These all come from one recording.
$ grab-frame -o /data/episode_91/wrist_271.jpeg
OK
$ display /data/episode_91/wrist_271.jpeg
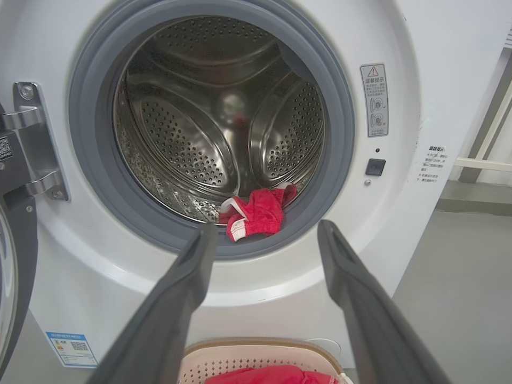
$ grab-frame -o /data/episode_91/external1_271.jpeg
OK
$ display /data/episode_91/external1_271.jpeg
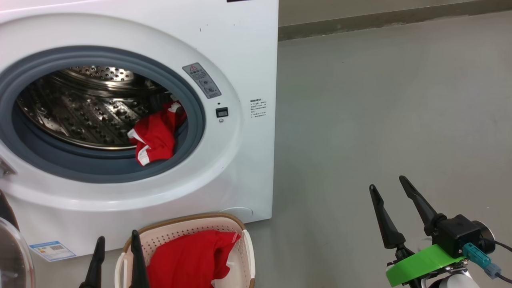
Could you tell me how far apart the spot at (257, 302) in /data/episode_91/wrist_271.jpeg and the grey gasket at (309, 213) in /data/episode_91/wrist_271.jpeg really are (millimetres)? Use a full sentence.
The vector from the spot at (257, 302) in /data/episode_91/wrist_271.jpeg to the grey gasket at (309, 213) in /data/episode_91/wrist_271.jpeg has a length of 175 mm.

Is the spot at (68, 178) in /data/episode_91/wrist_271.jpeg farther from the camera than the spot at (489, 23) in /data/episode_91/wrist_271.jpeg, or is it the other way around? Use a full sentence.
Of the spot at (68, 178) in /data/episode_91/wrist_271.jpeg and the spot at (489, 23) in /data/episode_91/wrist_271.jpeg, the one farther from the camera is the spot at (68, 178) in /data/episode_91/wrist_271.jpeg.

